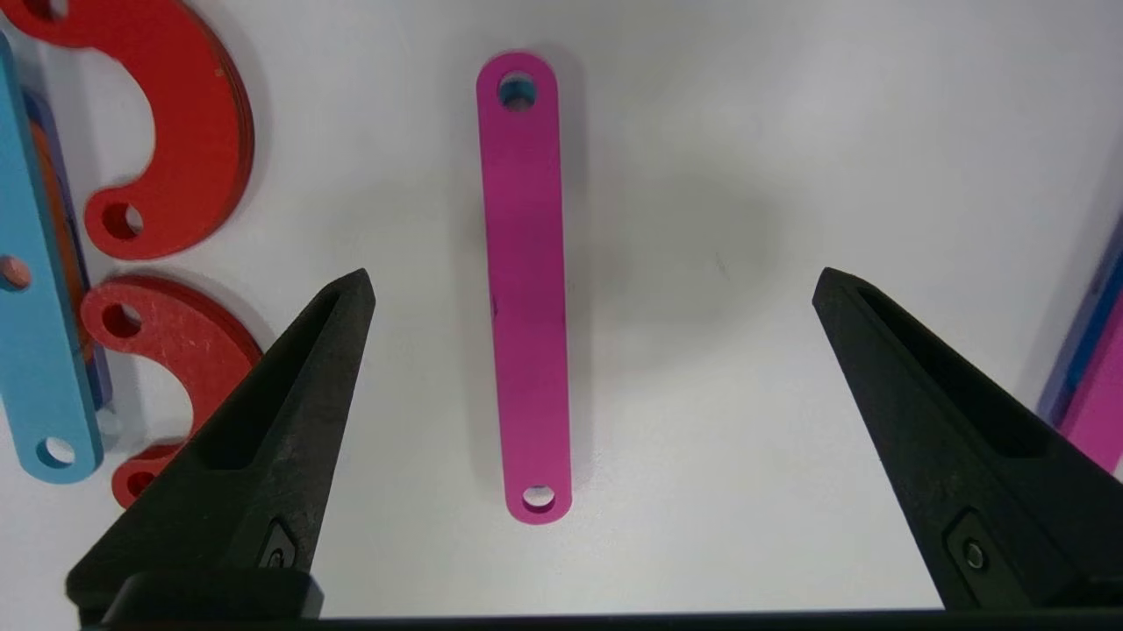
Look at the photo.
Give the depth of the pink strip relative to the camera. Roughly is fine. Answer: Around 15 centimetres
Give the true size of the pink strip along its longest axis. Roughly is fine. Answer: Around 13 centimetres
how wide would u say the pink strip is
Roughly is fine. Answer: Around 2 centimetres
